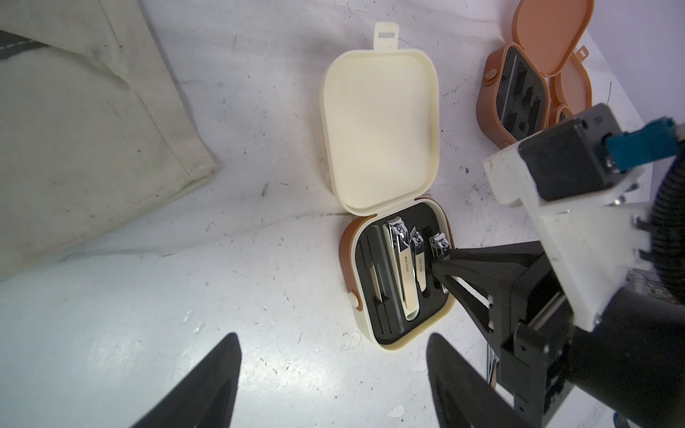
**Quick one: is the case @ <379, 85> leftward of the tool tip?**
no

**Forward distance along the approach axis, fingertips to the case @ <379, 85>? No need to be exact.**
Around 0.14 metres forward.

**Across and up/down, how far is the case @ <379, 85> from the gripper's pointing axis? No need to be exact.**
Move 0.03 metres right and 0.09 metres up.

